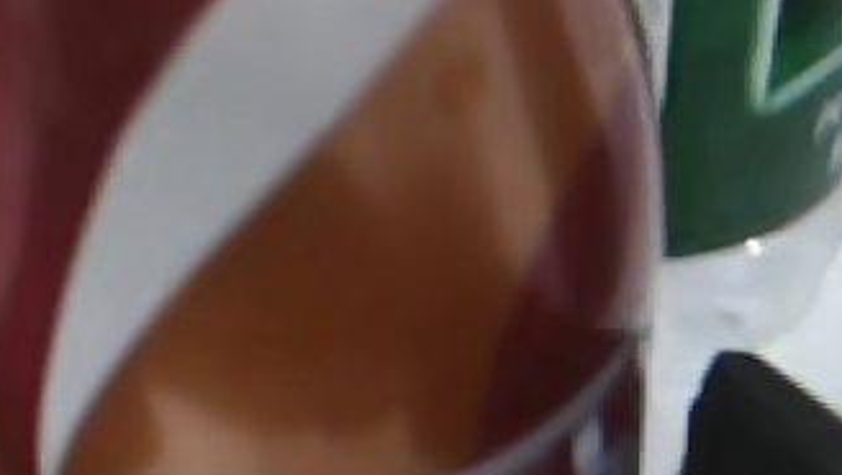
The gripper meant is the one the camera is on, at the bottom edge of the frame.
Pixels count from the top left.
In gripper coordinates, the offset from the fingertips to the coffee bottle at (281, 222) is 3 mm left, 42 mm up and 34 mm back.
